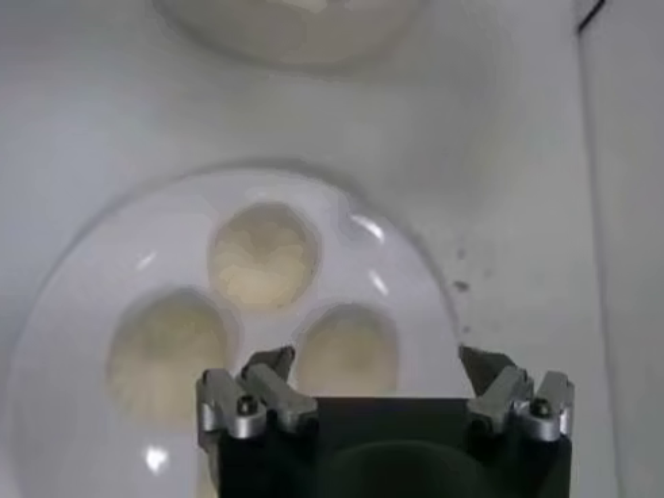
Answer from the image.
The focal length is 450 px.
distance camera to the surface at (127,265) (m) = 0.327
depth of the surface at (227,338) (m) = 0.334
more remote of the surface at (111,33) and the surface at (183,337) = surface at (111,33)
